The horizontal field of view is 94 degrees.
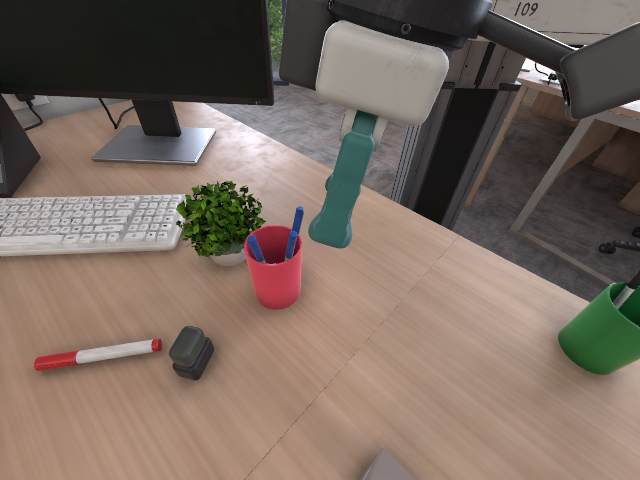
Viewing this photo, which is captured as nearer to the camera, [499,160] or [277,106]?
[499,160]

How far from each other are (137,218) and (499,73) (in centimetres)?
84.1

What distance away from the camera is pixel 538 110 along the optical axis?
2991mm

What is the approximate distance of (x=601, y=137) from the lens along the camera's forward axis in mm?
1900

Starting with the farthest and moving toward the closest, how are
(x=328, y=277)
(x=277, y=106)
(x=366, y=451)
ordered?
(x=277, y=106)
(x=328, y=277)
(x=366, y=451)

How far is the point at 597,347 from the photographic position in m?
0.358

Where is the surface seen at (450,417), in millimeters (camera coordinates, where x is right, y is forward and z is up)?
(148, 338, -201)

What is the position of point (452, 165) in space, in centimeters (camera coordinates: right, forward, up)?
(38.7, 87.2, 21.7)

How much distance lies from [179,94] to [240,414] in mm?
615

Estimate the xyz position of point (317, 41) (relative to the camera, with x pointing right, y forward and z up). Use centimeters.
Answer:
(-0.1, 12.7, 8.4)

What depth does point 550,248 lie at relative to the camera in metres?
1.577

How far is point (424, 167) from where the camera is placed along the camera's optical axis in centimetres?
87.4

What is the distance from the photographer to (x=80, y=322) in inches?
15.87

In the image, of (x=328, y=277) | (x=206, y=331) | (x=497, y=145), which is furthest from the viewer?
(x=497, y=145)

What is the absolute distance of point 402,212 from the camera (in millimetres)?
600

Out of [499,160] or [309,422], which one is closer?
[309,422]

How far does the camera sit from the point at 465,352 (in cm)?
39.4

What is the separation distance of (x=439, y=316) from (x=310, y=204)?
318 millimetres

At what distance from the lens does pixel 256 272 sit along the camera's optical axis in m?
0.375

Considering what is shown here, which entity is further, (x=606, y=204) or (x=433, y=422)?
(x=606, y=204)

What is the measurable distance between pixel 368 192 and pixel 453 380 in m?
0.395

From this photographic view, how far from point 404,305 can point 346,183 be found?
1.123 feet

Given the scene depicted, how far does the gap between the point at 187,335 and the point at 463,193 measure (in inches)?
35.49
